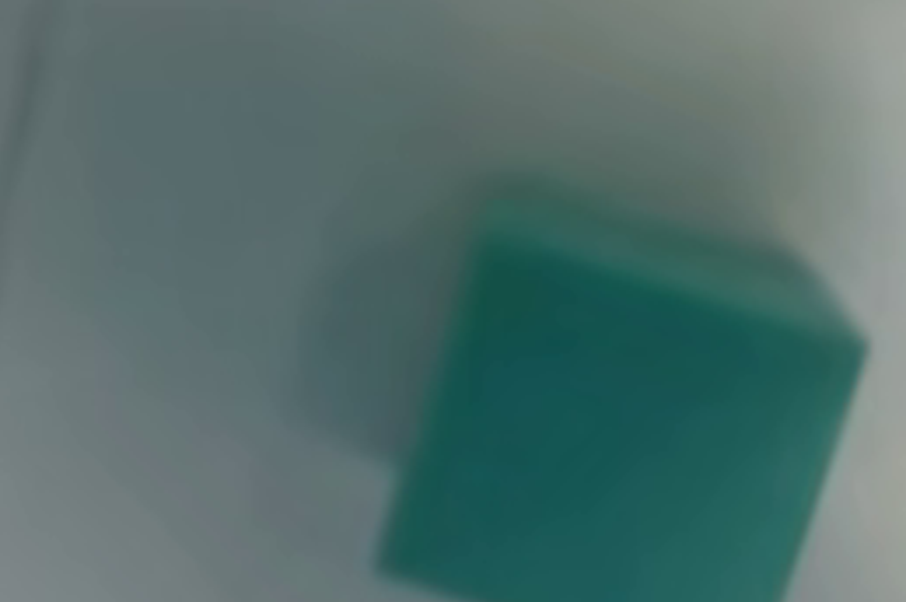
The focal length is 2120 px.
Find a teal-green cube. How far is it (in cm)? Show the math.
Pixel: (617, 467)
Opposite edges: (442, 368), (817, 493)
Size in the image = sqrt((817 - 442)^2 + (493 - 368)^2) = 395 px
Real size ≈ 4.2 cm
Distance = focal length * real size / size in the image = 2120 * 4.2 / 395 = 22.5 cm
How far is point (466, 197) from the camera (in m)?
0.264
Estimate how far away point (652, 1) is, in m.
0.256
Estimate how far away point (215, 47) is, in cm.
26.2
